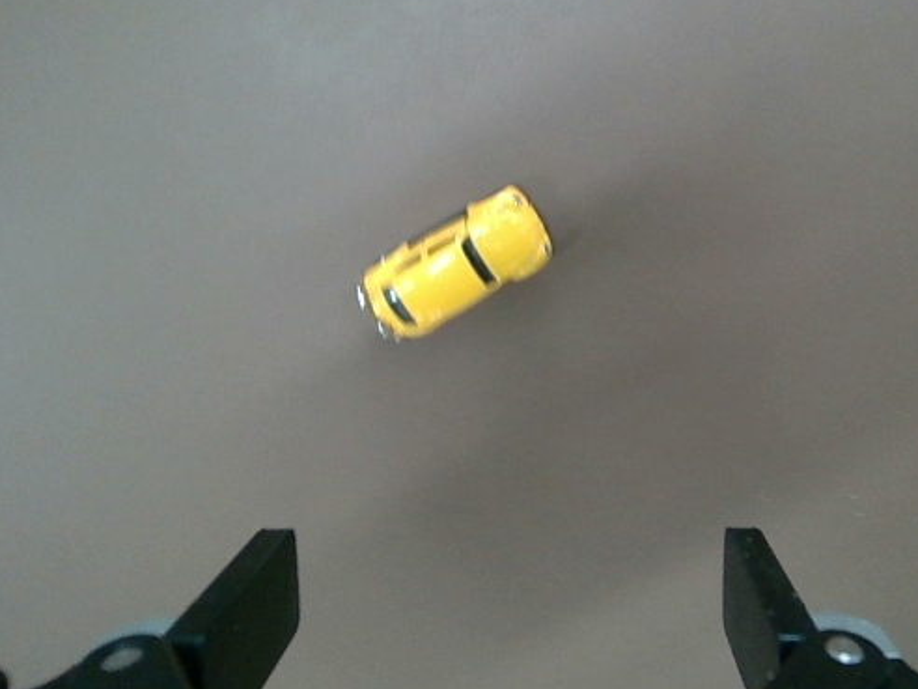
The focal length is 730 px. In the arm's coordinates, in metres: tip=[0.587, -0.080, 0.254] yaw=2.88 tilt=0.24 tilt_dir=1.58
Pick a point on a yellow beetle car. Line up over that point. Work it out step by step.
Yellow beetle car: at (491, 245)
Spot straight below the gripper: (508, 250)
Gap right in the picture ≈ -0.008 m
Gap up in the picture ≈ 0.003 m
Picture right, in the arm's axes = (cos(yaw), sin(yaw)) = (cos(2.88), sin(2.88)) = (-0.966, 0.259)
Picture up, in the arm's axes = (-sin(yaw), cos(yaw)) = (-0.259, -0.966)
Move = gap right × picture right + gap up × picture up = -0.008 × (-0.966, 0.259) + 0.003 × (-0.259, -0.966) = (0.007, -0.005) m
New position = tip + move = (0.587, -0.080) + (0.007, -0.005) = (0.594, -0.085) m
Distance to move = √(0.007² + (-0.005)²) = 0.009 m
Lined up to begin with (within 0.02 m)? 0.009 < 0.02, so yes
